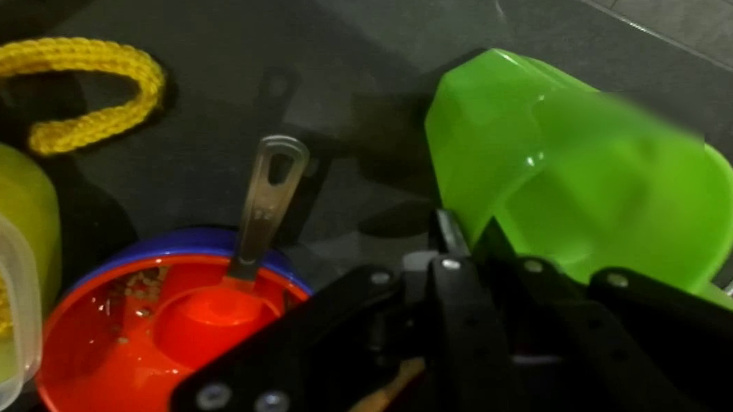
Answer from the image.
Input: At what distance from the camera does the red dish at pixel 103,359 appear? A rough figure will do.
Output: 11 in
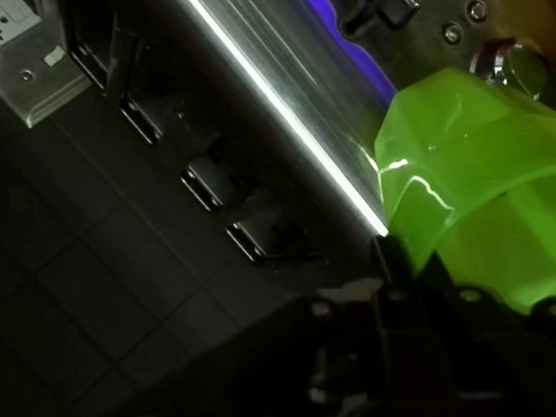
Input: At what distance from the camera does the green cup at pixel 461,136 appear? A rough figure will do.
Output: 6 in
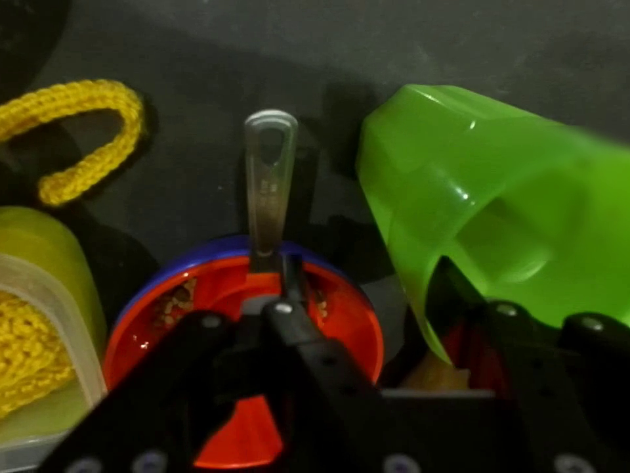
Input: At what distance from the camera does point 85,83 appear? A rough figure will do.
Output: 8 in
